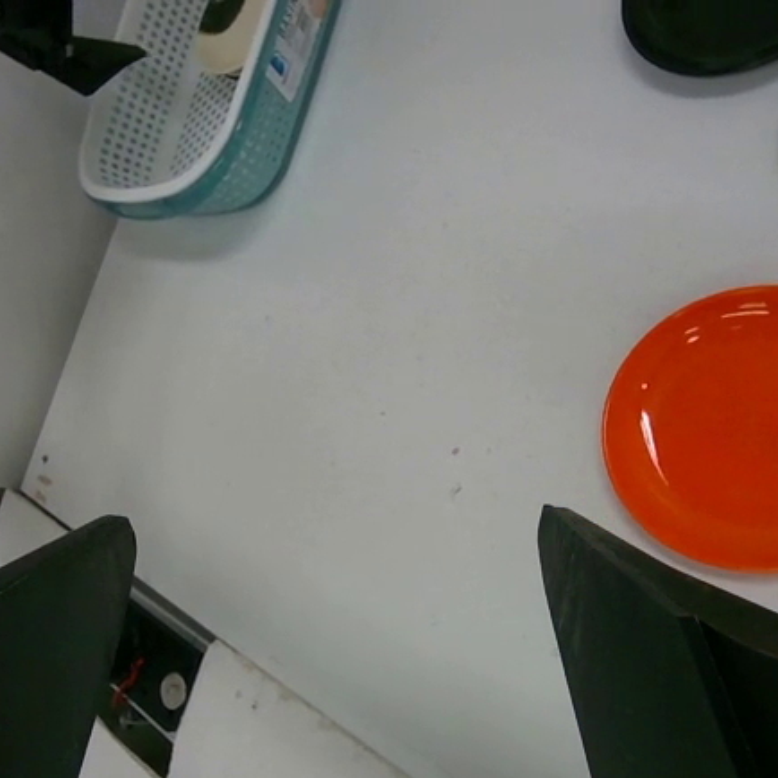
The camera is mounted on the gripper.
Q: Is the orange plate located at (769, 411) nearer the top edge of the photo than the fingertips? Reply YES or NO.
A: YES.
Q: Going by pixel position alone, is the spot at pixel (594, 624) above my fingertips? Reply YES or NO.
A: NO.
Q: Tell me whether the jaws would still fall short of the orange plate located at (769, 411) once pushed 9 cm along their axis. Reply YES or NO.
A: YES
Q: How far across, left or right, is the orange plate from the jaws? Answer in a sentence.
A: The arm's lateral step to align the jaws with the orange plate is 21.5 cm right.
